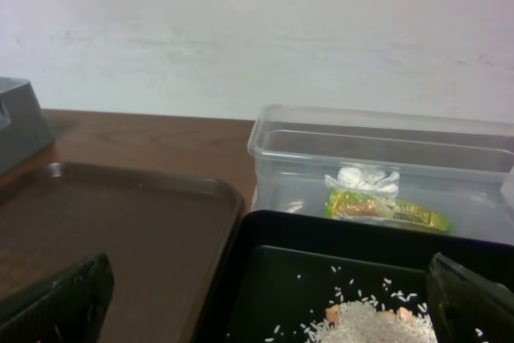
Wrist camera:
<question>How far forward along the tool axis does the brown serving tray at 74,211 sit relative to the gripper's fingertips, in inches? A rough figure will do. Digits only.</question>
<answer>10</answer>
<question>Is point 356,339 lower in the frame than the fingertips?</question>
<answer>yes</answer>
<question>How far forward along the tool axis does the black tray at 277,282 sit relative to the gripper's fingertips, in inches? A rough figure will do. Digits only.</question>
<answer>6</answer>
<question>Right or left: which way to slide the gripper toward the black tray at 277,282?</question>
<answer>right</answer>
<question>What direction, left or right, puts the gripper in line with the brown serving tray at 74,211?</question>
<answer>left</answer>
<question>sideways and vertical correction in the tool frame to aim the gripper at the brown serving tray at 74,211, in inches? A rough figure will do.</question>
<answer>9 left, 6 down</answer>
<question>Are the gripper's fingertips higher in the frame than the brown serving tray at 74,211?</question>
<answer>no</answer>
